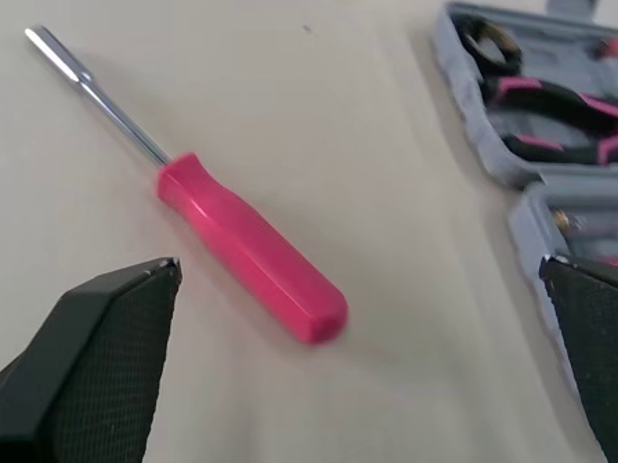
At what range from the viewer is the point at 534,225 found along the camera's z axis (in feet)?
0.776

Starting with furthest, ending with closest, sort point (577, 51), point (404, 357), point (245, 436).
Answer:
1. point (577, 51)
2. point (404, 357)
3. point (245, 436)

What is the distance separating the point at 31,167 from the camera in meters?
0.206

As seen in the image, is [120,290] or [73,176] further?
[73,176]

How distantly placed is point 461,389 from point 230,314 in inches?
3.64

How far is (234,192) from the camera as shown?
0.204 metres

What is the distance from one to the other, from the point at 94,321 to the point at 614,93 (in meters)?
0.346

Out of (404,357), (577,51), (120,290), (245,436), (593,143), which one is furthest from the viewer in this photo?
(577,51)

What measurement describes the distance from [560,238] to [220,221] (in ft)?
0.487

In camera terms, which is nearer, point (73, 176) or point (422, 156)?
point (73, 176)

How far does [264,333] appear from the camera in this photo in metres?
0.196

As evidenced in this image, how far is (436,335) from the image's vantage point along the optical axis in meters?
0.216

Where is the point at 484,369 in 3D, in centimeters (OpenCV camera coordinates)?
(7.0, 5.5, 21.4)

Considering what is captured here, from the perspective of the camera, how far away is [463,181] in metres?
0.267

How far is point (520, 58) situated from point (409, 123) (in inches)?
3.47

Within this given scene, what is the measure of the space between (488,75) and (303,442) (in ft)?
0.710

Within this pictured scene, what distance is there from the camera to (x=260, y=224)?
0.196 meters

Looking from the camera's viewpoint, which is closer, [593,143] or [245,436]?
[245,436]

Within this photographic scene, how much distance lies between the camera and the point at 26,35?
23.4 centimetres

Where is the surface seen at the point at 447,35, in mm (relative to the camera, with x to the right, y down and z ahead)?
(76, -108, 297)

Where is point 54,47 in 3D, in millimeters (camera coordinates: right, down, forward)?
(-108, -78, 232)

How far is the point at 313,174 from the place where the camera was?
0.241 metres
